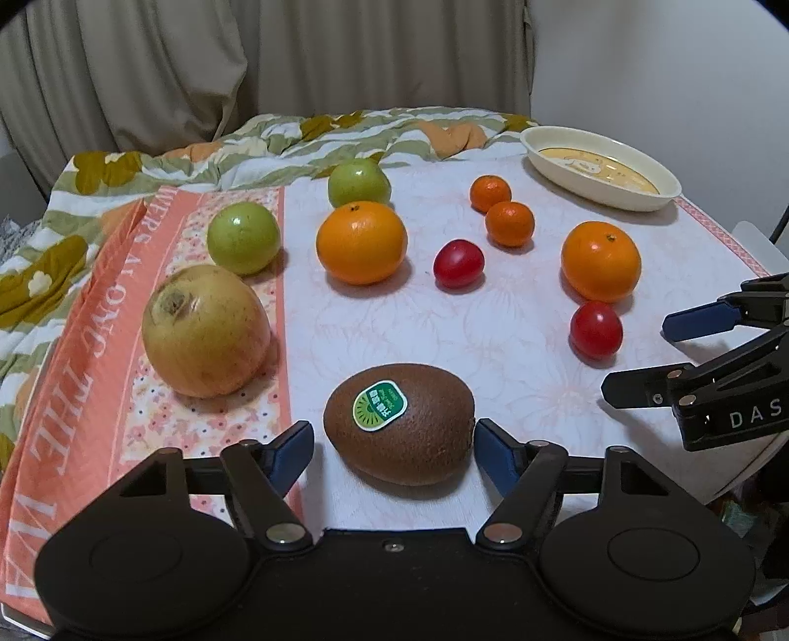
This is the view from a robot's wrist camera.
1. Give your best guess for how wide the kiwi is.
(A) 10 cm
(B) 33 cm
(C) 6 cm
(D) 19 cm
C
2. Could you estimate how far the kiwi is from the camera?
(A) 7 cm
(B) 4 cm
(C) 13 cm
C
